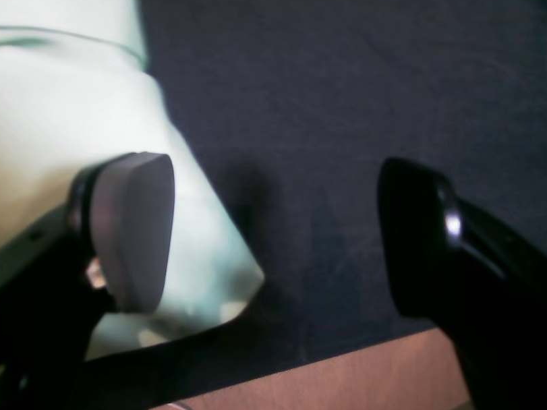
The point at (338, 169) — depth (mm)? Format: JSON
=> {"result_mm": 184}
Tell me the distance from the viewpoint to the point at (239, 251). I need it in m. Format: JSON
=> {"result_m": 0.177}
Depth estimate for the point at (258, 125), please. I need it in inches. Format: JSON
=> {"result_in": 6.7}
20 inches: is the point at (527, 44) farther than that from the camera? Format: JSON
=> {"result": false}
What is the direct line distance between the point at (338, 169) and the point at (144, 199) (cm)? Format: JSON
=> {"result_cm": 11.6}
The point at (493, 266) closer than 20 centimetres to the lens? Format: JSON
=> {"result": true}
